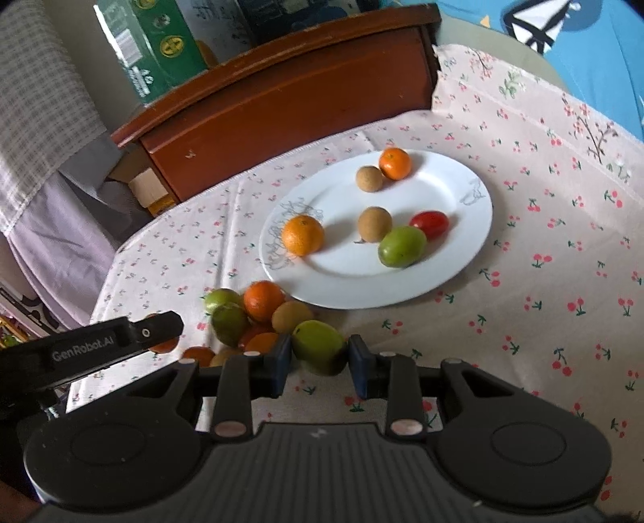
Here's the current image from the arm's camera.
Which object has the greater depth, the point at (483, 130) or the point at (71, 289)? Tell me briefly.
My answer is the point at (71, 289).
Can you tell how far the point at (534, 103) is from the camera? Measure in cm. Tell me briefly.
I'd estimate 19.3 centimetres.
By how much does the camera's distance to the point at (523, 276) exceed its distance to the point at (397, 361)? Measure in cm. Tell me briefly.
by 7.8 centimetres
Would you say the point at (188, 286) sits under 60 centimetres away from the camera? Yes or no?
yes
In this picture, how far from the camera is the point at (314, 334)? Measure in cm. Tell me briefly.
Close to 13.5 centimetres.
